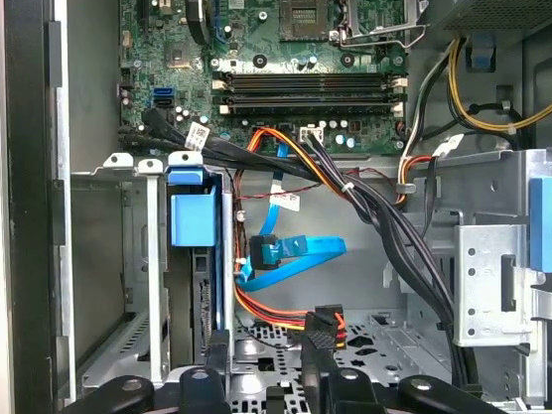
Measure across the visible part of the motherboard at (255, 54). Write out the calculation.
Real span ≈ 24.3 cm
Opposite edges: (120, 54), (405, 54)
Span in pixels = 405 - 120 = 285 px
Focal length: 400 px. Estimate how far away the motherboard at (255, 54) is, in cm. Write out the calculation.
Depth = focal length * real span / span in pixels = 400 * 24.3 / 285 = 34.1 cm
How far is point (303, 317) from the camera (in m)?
0.249
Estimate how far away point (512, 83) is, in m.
0.344
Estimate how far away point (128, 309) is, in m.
0.354
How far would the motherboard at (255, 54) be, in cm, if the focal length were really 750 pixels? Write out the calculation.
Depth = focal length * real span / span in pixels = 750 * 24.3 / 285 = 63.9 cm
